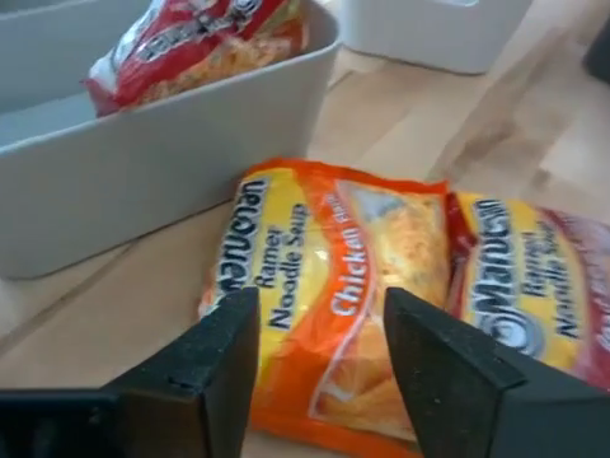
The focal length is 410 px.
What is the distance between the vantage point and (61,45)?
23.2 cm

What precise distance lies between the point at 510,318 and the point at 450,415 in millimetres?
90

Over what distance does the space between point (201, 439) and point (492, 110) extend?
0.300 m

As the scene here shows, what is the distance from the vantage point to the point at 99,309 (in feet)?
0.592

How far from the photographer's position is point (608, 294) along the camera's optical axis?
171 mm

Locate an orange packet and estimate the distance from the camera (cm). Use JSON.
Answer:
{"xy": [339, 286], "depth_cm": 16.0}

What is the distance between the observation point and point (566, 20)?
0.379 m

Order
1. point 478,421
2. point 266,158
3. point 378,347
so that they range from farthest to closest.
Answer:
point 266,158
point 378,347
point 478,421

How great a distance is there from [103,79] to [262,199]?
3.22 inches

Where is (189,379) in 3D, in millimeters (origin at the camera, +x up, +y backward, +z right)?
(-22, -60, -17)

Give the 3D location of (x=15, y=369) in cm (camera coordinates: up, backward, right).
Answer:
(-5.8, -16.2, -11.9)

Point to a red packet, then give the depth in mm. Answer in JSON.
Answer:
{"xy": [200, 32], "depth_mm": 168}

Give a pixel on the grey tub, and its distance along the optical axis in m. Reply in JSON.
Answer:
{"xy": [118, 153], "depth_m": 0.152}

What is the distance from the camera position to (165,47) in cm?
14.6

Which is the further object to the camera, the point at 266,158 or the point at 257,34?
the point at 266,158

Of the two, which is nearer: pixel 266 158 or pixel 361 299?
pixel 361 299

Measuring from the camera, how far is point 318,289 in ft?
0.517

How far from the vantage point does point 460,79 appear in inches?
12.27

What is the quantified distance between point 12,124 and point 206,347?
244 mm

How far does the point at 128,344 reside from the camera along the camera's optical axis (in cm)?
17.3
